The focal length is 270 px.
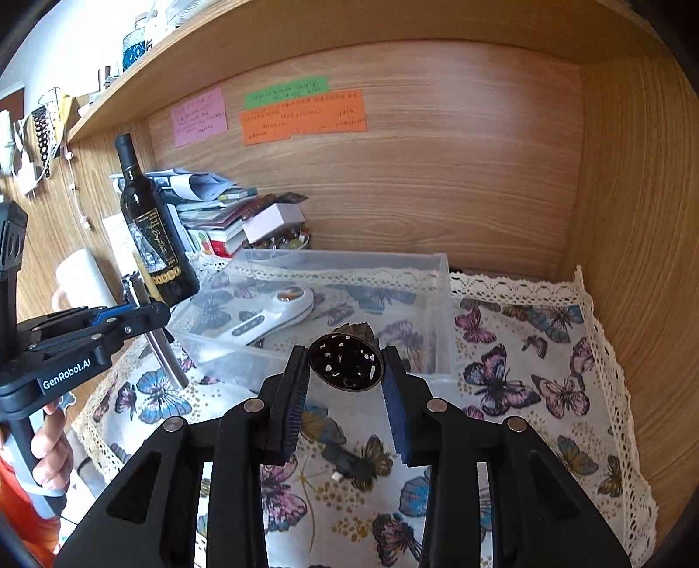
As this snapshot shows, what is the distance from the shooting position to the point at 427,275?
34.1 centimetres

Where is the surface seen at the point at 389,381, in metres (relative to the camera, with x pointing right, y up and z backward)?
(0.018, -0.036, -0.100)

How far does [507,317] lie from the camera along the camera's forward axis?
0.285m

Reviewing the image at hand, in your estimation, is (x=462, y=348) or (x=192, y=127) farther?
(x=192, y=127)

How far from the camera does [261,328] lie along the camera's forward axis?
0.936ft

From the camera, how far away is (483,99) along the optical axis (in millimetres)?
247

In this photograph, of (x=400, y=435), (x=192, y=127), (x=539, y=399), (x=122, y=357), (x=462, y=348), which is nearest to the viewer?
(x=400, y=435)

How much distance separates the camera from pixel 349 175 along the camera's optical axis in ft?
1.229

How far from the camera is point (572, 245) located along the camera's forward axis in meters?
0.284

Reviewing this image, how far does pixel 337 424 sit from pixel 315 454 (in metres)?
0.034

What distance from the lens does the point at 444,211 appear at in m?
0.361

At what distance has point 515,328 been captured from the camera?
0.851ft

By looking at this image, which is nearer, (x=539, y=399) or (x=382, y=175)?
(x=539, y=399)

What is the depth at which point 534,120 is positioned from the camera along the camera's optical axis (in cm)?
23.3

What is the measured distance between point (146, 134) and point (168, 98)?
127 millimetres

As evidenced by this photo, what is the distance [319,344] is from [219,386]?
0.198 m

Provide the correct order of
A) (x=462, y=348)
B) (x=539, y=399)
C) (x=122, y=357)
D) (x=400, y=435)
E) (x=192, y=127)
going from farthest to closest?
(x=192, y=127), (x=122, y=357), (x=462, y=348), (x=539, y=399), (x=400, y=435)

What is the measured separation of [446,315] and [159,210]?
39.2cm

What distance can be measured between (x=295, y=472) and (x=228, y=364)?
0.112 m

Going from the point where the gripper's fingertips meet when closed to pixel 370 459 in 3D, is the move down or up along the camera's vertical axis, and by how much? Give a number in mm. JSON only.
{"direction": "down", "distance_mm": 98}

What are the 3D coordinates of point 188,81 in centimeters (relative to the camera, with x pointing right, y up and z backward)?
(-25.0, 33.7, -28.3)

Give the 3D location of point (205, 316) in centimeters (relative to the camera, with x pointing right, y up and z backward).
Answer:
(-19.0, -3.7, -33.7)

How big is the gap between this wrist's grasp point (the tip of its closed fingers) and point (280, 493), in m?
0.135

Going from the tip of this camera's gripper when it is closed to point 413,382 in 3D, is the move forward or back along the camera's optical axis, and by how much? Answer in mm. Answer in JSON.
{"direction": "back", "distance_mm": 38}

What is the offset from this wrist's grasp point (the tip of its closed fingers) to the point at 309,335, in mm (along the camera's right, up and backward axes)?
(-39, -15, -173)

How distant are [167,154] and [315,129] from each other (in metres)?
0.347

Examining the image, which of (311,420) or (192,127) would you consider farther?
(192,127)
